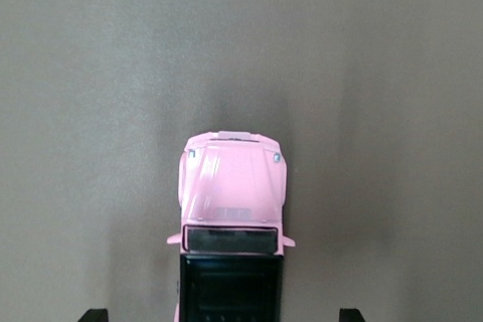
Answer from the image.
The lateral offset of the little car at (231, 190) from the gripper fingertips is 0.003 m to the right.
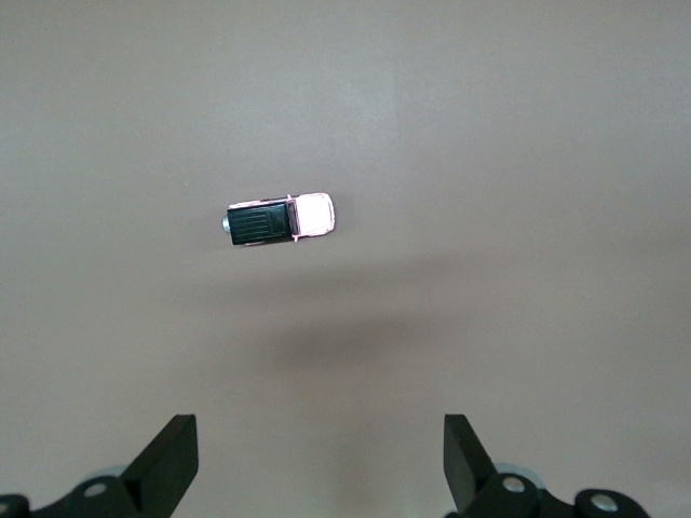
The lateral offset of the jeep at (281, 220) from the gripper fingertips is 0.070 m to the left.
